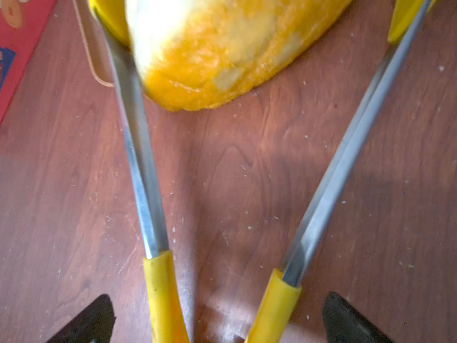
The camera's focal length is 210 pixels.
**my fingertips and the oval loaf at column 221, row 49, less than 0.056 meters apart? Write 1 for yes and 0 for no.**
0

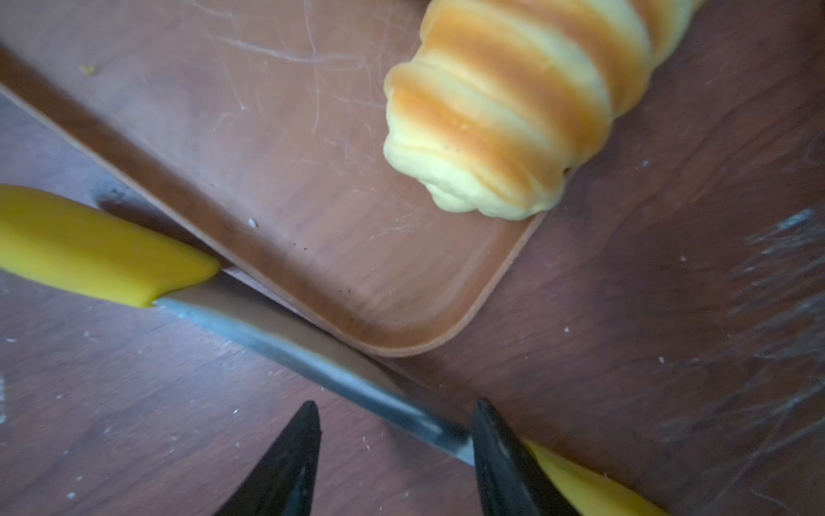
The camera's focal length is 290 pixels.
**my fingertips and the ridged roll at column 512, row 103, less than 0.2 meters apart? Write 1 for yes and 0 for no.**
1

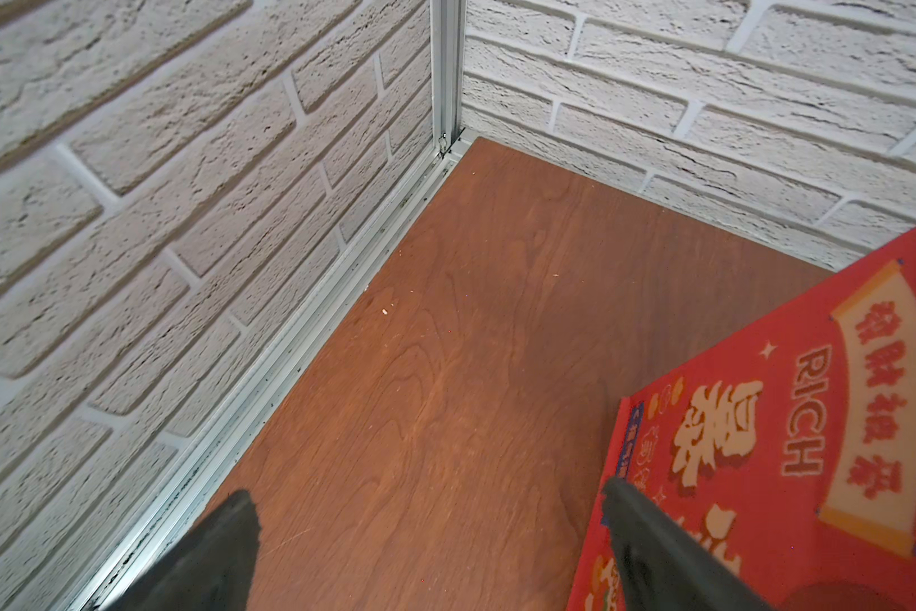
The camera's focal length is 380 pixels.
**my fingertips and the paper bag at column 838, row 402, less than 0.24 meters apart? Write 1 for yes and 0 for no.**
1

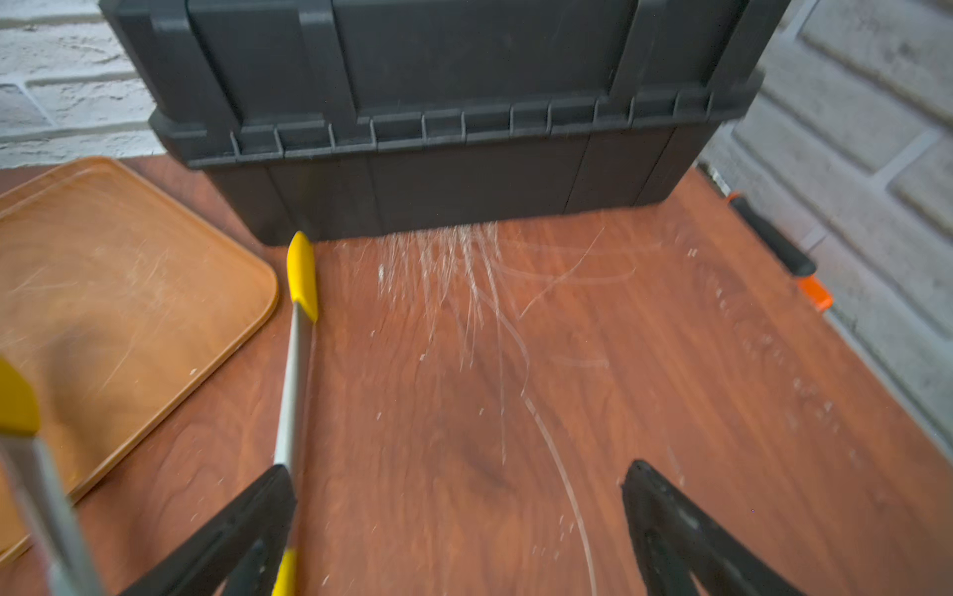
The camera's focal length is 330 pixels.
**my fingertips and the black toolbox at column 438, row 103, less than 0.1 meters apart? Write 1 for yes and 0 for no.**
0

